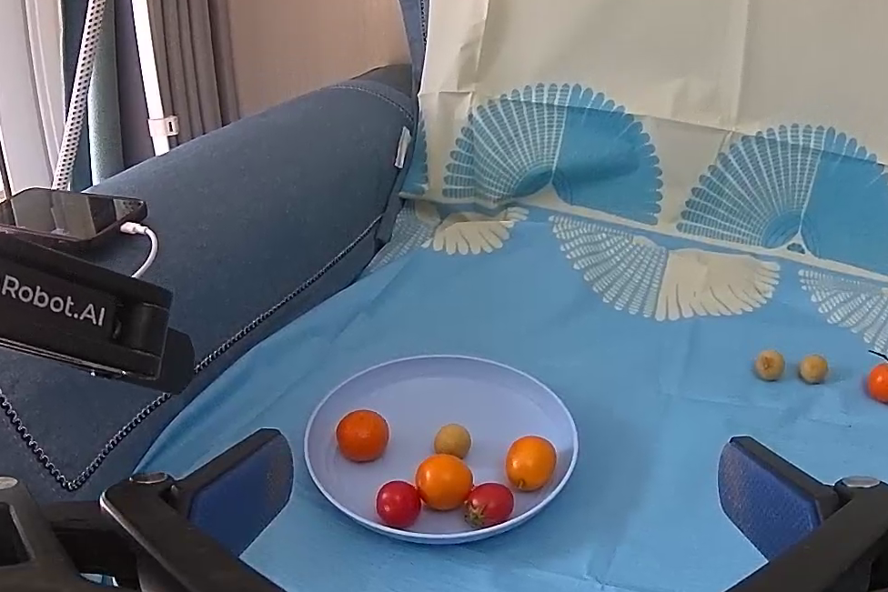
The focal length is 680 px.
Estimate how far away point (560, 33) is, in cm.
74.7
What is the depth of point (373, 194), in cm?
76.1
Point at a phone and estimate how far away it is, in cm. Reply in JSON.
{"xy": [71, 222], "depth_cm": 44.0}
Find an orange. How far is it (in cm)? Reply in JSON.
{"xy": [446, 480], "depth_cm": 42.4}
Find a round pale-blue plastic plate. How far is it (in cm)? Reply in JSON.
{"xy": [420, 394], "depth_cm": 53.5}
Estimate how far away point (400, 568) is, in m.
0.39
